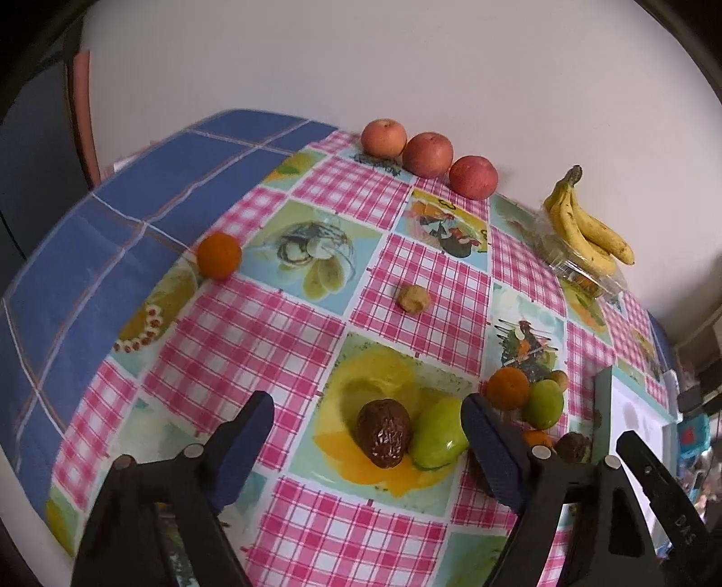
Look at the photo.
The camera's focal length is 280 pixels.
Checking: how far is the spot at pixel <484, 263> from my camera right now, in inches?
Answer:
That's 11.7 inches.
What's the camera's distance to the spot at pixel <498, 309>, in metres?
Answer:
Looks like 0.266 metres.
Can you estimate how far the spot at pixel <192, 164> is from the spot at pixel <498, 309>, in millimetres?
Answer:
They're about 442 millimetres apart.
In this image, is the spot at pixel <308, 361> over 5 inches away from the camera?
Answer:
yes
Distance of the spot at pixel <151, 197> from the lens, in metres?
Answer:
It's roughly 0.247 metres from the lens.
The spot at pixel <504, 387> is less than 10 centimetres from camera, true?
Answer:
no
